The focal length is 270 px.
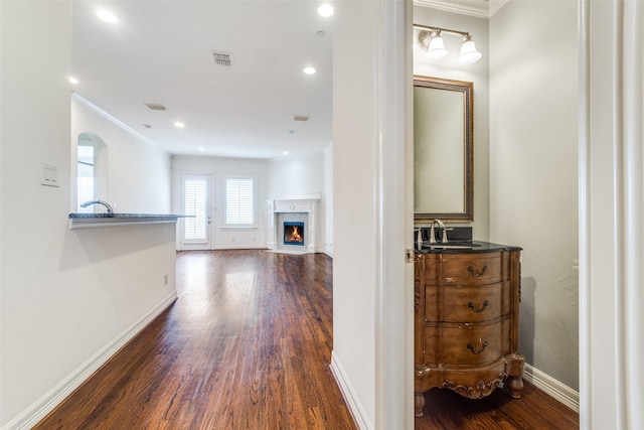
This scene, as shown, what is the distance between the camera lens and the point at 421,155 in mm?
1920

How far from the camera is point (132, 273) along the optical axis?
2309 mm

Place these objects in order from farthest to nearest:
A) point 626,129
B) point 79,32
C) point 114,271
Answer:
1. point 79,32
2. point 114,271
3. point 626,129

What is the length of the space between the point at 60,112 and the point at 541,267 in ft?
10.1

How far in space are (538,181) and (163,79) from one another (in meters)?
4.14

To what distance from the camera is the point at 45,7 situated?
144cm

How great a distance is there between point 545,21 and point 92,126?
5.85m

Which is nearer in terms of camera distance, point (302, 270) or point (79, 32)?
point (79, 32)

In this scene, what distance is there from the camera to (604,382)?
39cm

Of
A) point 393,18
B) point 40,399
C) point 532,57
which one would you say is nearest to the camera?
point 393,18

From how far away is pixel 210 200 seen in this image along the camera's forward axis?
796cm

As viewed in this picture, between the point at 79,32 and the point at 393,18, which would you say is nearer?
the point at 393,18

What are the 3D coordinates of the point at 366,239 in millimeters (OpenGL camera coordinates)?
(215, -116, -1277)

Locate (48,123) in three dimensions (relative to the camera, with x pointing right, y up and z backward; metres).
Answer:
(-1.49, 0.50, -1.46)

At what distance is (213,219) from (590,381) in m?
8.35

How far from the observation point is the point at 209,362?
193cm

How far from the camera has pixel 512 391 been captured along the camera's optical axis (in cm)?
160

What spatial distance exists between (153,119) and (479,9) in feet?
17.0

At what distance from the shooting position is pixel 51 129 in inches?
58.0

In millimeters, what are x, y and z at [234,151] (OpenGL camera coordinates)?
(-2388, 1739, -7301)

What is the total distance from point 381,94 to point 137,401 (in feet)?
6.81

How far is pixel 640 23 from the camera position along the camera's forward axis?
354 millimetres

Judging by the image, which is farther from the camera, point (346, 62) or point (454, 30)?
point (454, 30)
